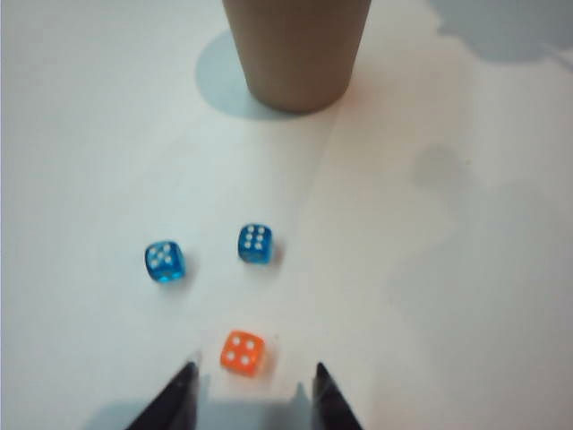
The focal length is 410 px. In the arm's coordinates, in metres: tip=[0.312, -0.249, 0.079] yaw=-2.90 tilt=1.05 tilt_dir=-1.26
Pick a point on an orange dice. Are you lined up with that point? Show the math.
Orange dice: pixel (242, 354)
Where the gripper would land if it went straight down: (280, 404)
Gap right in the picture: about -0.011 m
Gap up in the picture: about 0.012 m
Picture right, in the arm's axes = (cos(yaw), sin(yaw)) = (cos(-2.90), sin(-2.90)) = (-0.971, -0.239)
Picture up, in the arm's axes = (-sin(yaw), cos(yaw)) = (0.239, -0.971)
Move = gap right * picture right + gap up * picture up = -0.011 * (-0.971, -0.239) + 0.012 * (0.239, -0.971) = (0.014, -0.009) m
Target = tip + move = (0.312, -0.249) + (0.014, -0.009) = (0.326, -0.258) m
Length of the move = sqrt(0.014^2 + (-0.009)^2) = 0.017 m
Lined up (within 0.02 m)? 0.017 < 0.02, so yes
